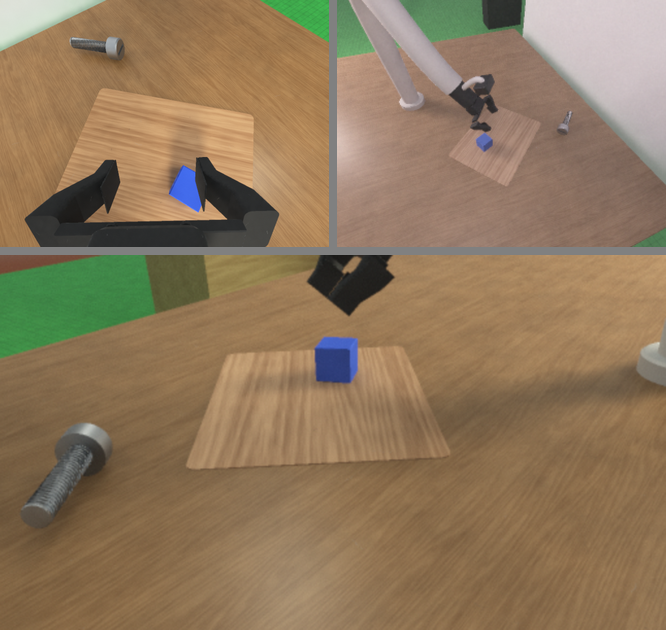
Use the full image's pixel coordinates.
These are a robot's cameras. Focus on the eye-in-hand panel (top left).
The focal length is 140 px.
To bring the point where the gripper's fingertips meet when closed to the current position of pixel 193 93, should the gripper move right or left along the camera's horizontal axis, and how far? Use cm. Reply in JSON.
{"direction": "right", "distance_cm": 5.7}

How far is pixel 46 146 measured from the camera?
23.1 centimetres

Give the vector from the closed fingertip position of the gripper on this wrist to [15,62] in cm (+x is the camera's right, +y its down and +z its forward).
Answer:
(-30.0, -16.4, 17.4)

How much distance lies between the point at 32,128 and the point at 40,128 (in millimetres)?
13

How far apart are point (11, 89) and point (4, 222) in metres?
0.23

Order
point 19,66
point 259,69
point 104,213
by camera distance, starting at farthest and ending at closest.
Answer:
point 19,66
point 259,69
point 104,213

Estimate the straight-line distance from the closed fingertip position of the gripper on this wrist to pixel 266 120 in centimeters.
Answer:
20.9

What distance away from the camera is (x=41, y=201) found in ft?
0.67

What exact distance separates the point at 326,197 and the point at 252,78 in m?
0.20

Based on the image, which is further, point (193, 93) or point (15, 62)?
point (15, 62)

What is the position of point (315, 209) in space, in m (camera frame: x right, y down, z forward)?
(0.197, 0.112, 0.187)

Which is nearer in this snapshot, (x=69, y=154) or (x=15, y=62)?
(x=69, y=154)

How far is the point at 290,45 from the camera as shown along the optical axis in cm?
28.3

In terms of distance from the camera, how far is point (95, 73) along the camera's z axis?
278 millimetres

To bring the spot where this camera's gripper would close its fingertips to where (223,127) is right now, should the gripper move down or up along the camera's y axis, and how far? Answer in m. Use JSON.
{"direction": "up", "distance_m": 0.033}

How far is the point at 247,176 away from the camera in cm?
20.3

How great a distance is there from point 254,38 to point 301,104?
0.511 feet

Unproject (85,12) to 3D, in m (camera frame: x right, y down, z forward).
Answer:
(-0.187, -0.263, 0.341)

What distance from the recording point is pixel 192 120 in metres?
0.23

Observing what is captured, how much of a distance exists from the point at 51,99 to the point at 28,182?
14.0cm

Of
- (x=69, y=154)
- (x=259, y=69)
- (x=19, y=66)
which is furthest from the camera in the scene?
(x=19, y=66)

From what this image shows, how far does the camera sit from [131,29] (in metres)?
0.32

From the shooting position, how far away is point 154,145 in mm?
224

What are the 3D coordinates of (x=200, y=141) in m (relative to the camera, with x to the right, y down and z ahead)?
(0.056, 0.028, 0.223)

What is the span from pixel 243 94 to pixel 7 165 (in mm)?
400

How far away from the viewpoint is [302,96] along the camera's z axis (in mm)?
244
